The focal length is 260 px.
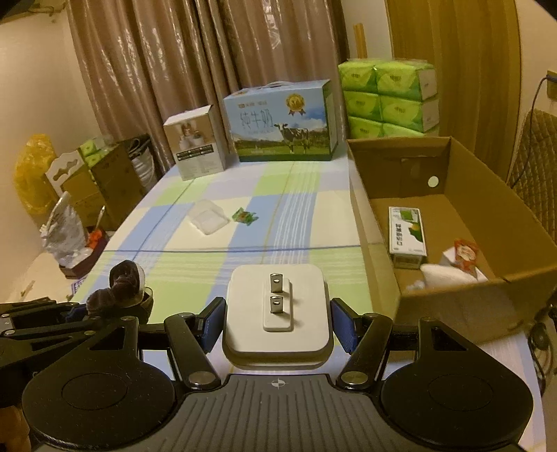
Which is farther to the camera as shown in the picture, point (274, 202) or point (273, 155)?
point (273, 155)

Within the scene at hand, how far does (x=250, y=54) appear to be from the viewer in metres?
1.23

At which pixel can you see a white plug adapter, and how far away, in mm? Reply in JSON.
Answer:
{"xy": [277, 306], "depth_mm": 118}

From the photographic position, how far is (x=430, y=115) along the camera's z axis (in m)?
0.51

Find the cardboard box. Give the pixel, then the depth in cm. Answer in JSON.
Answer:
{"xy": [494, 212], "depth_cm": 28.6}

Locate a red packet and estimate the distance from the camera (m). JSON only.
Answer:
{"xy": [465, 254], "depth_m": 0.275}

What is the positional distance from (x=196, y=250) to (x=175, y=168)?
480mm

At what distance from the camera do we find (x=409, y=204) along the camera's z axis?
1.508 ft

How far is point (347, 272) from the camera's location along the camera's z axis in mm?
378

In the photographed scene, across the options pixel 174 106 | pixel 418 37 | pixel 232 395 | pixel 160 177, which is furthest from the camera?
pixel 160 177

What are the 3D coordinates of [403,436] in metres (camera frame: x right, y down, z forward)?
(0.025, 0.039, 0.036)

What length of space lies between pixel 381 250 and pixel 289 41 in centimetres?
145.6

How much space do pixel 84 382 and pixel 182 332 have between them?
41 millimetres

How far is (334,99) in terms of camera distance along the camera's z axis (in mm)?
629

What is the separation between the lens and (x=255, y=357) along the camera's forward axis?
0.11 meters

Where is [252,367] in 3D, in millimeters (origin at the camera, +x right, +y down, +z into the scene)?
(-11, 57, 109)

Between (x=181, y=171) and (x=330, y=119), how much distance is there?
44.6cm

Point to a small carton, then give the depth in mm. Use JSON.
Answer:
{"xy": [407, 236], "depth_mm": 358}

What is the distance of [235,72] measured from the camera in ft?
4.31

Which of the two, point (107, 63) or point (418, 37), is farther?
point (107, 63)

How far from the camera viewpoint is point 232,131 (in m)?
0.69
